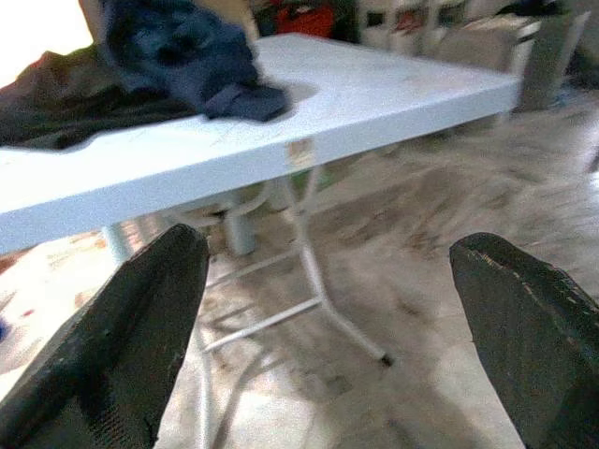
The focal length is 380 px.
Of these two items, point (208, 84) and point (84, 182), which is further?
point (208, 84)

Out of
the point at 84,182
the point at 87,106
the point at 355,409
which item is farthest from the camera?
the point at 355,409

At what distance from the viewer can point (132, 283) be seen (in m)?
0.069

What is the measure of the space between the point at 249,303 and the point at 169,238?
1.132 metres

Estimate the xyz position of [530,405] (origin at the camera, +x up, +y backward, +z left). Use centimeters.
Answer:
(-3.5, -7.2, -4.4)

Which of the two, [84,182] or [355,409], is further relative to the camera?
[355,409]

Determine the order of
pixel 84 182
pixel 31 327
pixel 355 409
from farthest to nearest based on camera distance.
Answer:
1. pixel 31 327
2. pixel 355 409
3. pixel 84 182

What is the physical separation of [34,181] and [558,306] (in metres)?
0.416

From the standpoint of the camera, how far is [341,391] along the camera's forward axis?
92.6cm

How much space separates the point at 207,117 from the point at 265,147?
11.7cm

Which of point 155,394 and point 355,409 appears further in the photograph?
point 355,409

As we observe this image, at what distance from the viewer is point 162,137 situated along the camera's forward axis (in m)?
0.431

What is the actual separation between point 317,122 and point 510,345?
1.280 ft

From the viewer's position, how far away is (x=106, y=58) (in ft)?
1.538

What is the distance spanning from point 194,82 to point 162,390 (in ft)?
1.504

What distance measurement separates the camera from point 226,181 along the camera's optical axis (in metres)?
0.398

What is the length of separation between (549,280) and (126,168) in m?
0.370

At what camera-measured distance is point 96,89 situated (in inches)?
18.37

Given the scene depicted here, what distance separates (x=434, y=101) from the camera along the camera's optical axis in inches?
19.11

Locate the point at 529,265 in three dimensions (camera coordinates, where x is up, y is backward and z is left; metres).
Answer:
(-0.009, -0.076, -0.046)

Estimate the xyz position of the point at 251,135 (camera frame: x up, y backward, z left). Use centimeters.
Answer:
(9.5, -42.0, 5.3)

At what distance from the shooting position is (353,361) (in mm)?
989

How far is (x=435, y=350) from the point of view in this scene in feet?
3.281
